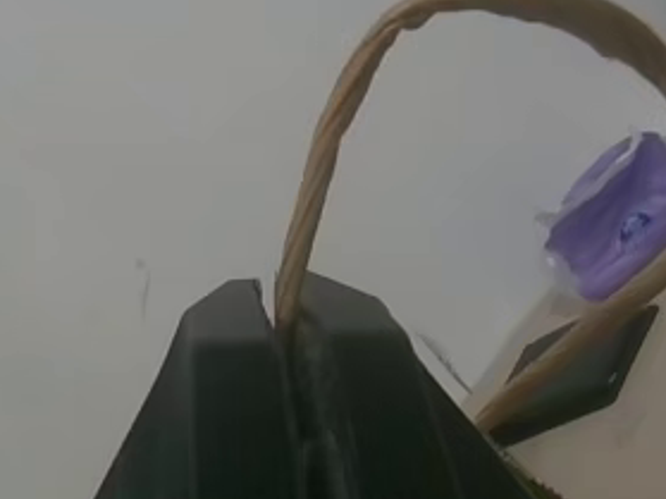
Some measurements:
Prompt: So how far away from us is the surface at (402,373) in this picture? Report lengths in mm. Leave out the unit.
Response: 74

Prompt: depth from camera for the surface at (633,206)
Report lengths in mm. Leave out the unit.
Response: 747

Prompt: How far does the surface at (349,345) lie from the point of view of this shot? Report lengths in mm. Leave out the unit.
Response: 75

Prompt: Does the surface at (607,254) appear closer to the camera than the surface at (256,447) in this picture? Yes or no?
Response: no

